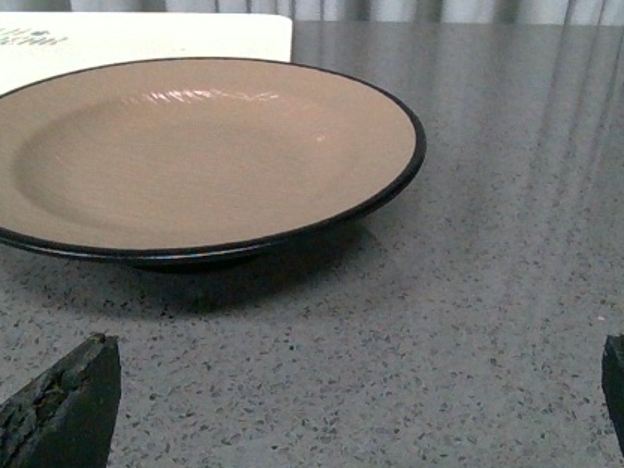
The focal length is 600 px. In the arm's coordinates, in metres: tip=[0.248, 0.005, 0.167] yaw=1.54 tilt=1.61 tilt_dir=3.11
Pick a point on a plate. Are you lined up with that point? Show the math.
Plate: pixel (180, 145)
Spot straight below the gripper: below the picture
Gap right in the picture ~ -0.075 m
Gap up in the picture ~ 0.233 m
Picture right, in the arm's axes = (cos(yaw), sin(yaw)) = (cos(1.54), sin(1.54)) = (0.031, 1.000)
Picture up, in the arm's axes = (-sin(yaw), cos(yaw)) = (-1.000, 0.031)
Move = gap right * picture right + gap up * picture up = -0.075 * (0.031, 1.000) + 0.233 * (-1.000, 0.031) = (-0.235, -0.068) m
New position = tip + move = (0.248, 0.005) + (-0.235, -0.068) = (0.013, -0.063) m
Length of the move = sqrt((-0.235)**2 + (-0.068)**2) = 0.245 m
Lined up (within 0.02 m)? 0.245 >= 0.02, so no
